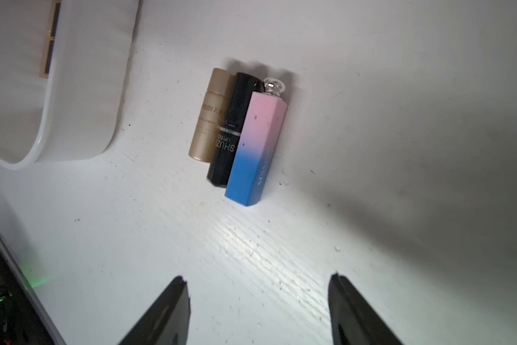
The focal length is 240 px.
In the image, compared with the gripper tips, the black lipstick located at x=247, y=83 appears higher.
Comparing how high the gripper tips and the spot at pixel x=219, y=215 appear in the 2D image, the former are lower.
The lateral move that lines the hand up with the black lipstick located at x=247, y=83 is 0.8 cm to the left.
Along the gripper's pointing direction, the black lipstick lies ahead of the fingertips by 10.1 cm.
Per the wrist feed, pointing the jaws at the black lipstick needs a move up.
